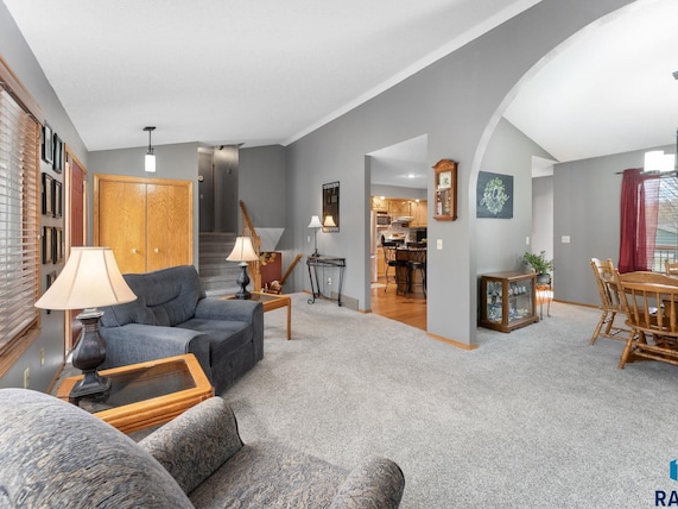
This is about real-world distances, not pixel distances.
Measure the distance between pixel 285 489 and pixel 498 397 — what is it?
2.08 meters

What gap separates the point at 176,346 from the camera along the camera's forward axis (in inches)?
86.2

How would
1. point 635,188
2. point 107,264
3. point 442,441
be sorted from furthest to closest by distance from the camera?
point 635,188, point 442,441, point 107,264

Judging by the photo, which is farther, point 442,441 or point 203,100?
point 203,100

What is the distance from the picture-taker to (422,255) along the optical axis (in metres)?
6.85

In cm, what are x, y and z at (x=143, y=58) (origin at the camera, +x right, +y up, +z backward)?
(-156, 156, -275)

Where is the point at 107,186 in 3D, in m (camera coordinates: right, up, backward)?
(-3.32, 0.98, -4.92)

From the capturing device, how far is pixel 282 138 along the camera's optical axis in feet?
22.5

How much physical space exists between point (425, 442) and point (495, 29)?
356 cm

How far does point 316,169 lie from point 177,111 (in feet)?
9.10

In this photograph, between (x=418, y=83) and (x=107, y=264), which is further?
(x=418, y=83)

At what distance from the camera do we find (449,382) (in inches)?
114

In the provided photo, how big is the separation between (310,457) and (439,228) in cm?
314

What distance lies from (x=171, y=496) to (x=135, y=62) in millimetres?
3222

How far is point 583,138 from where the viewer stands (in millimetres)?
5251

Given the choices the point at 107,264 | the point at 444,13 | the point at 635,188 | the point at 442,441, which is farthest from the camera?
the point at 635,188

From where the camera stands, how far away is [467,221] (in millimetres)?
3655

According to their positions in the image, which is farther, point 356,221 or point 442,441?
point 356,221

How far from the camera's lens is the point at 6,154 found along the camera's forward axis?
183 centimetres

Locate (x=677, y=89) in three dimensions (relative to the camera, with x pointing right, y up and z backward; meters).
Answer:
(3.71, 1.81, -3.99)

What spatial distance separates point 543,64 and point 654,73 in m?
1.69

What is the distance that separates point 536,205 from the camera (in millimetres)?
7844

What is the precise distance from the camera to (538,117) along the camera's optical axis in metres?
4.89
